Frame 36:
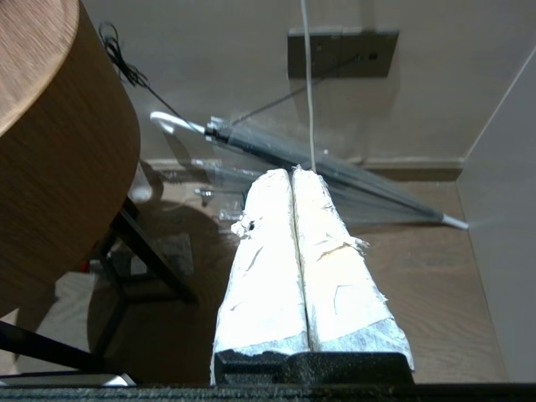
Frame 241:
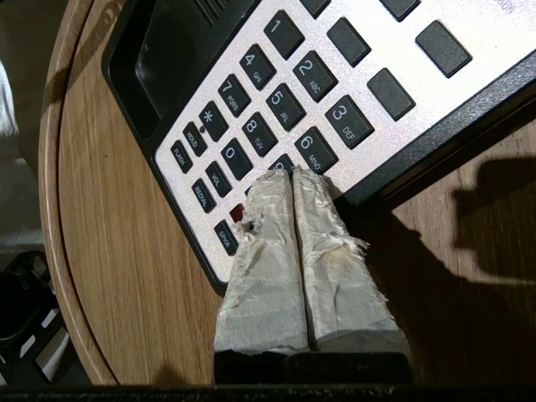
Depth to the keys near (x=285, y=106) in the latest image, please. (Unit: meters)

0.140 meters

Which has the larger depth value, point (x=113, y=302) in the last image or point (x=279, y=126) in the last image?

Point (x=113, y=302) in the last image

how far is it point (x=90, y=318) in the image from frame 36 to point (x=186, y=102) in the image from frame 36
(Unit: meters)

0.520 meters

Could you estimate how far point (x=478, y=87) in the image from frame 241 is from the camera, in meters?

0.104 meters

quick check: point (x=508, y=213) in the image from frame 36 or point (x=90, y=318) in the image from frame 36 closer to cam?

Point (x=508, y=213) in the image from frame 36

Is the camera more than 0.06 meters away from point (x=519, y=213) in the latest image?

Yes

